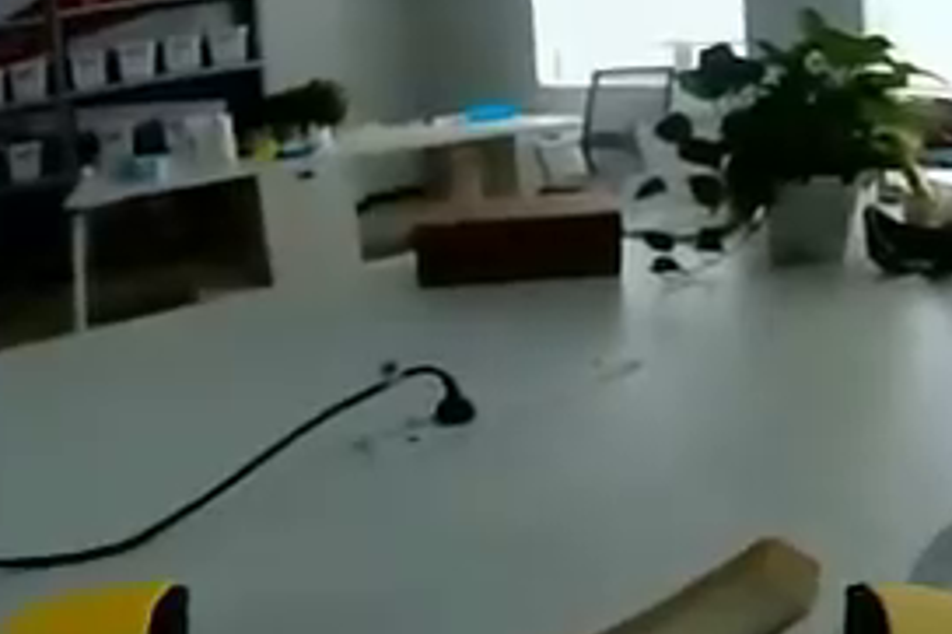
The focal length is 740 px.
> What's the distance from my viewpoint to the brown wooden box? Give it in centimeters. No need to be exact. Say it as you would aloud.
one hundred seven centimetres
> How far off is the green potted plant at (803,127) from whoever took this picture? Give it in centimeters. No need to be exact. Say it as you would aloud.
one hundred centimetres
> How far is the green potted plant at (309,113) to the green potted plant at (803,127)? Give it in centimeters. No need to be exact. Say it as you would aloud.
two hundred ninety-one centimetres
